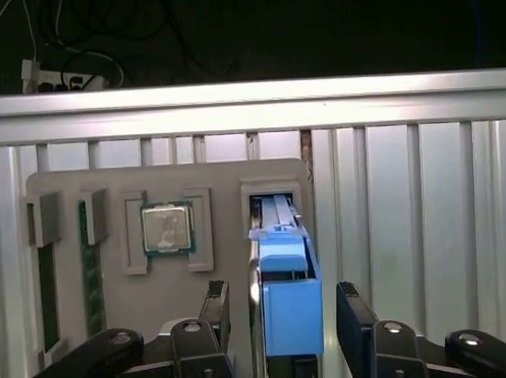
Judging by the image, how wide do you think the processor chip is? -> 3.5 cm
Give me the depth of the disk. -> 14.2 cm
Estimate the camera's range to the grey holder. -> 29.2 cm
